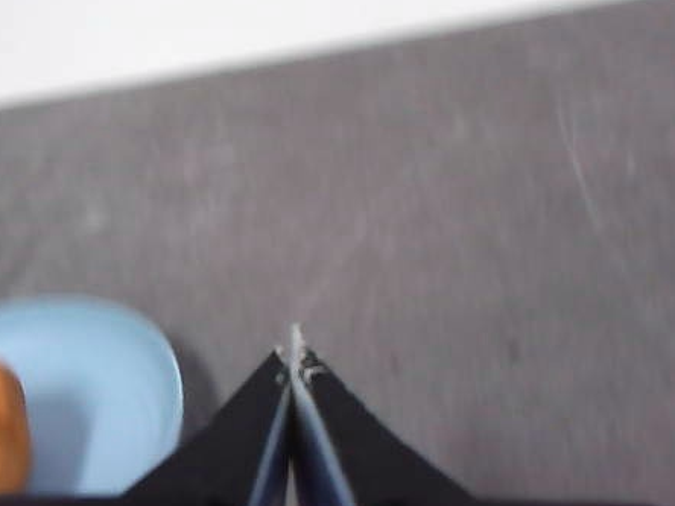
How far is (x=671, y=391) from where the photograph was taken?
28.4 centimetres

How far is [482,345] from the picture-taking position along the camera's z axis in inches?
12.57

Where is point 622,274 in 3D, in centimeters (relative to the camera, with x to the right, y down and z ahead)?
(13.9, 1.0, 34.8)

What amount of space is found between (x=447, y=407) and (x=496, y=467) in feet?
0.112

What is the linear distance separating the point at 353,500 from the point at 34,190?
0.525 metres

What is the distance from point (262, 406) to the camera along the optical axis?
0.104 meters

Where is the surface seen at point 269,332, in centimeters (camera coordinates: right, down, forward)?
(-3.5, 4.0, 34.9)

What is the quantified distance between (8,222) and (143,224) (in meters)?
0.116

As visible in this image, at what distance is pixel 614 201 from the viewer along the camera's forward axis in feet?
1.320

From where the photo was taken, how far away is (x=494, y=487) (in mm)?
257

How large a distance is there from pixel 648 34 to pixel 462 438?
0.484 meters

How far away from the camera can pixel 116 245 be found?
444mm

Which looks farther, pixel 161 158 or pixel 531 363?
pixel 161 158

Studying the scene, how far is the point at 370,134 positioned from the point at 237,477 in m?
0.463

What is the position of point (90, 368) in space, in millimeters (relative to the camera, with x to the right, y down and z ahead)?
(-122, 57, 334)

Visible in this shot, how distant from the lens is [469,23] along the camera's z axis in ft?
2.421

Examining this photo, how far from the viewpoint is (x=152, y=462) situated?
0.278m

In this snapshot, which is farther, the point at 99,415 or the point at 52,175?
the point at 52,175

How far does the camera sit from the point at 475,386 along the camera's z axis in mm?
299

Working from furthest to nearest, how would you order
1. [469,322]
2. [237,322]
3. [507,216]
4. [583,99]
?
1. [583,99]
2. [507,216]
3. [237,322]
4. [469,322]

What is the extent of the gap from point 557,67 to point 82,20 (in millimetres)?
496

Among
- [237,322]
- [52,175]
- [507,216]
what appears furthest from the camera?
[52,175]

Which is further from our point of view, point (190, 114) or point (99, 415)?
point (190, 114)
